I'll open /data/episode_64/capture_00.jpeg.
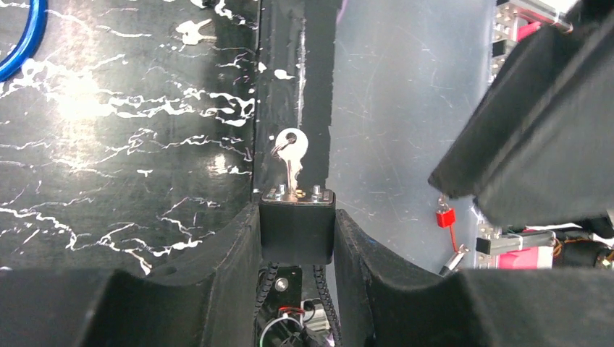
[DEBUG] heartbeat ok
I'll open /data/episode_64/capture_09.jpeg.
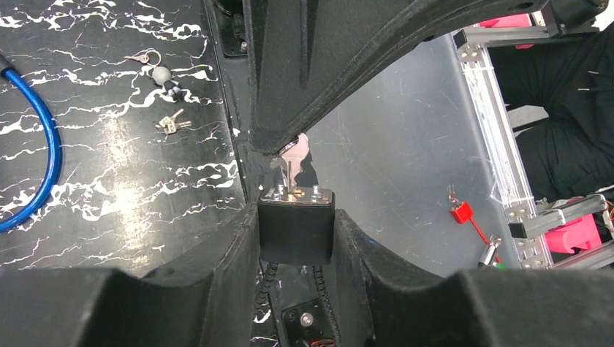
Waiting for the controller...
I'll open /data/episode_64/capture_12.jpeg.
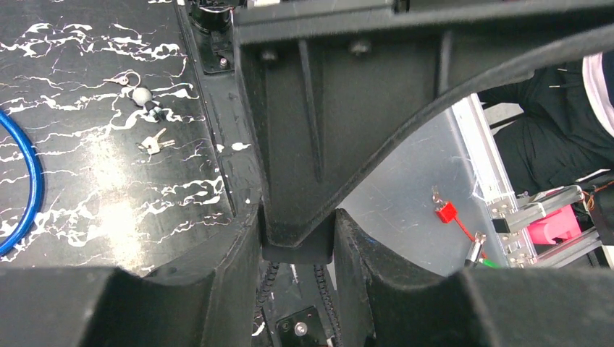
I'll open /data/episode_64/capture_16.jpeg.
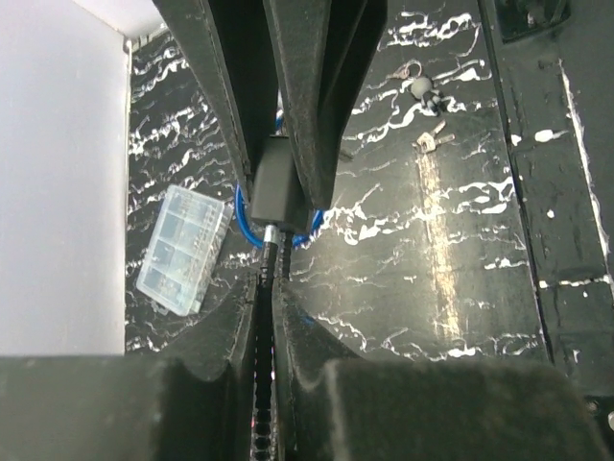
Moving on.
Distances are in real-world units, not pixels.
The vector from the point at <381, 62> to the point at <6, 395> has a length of 64.9cm.
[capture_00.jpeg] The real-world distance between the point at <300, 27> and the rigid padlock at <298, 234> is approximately 39.7cm.
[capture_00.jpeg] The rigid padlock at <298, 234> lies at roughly 13.4cm from the camera.
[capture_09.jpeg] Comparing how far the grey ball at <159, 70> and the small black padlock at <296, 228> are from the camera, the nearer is the small black padlock.
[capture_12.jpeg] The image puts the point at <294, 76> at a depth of 9.8cm.
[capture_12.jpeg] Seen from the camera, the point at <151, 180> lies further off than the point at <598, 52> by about 39.0cm.
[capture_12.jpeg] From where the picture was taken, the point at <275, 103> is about 10.4cm away.
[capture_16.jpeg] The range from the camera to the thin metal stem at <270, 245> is 14.5cm.
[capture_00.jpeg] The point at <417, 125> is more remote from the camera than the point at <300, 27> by 11.6cm.
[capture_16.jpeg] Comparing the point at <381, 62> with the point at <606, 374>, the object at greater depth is the point at <381, 62>.
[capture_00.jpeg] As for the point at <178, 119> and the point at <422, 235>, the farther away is the point at <422, 235>.
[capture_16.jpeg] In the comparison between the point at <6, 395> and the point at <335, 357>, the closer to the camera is the point at <6, 395>.
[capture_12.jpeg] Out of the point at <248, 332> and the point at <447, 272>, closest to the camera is the point at <248, 332>.
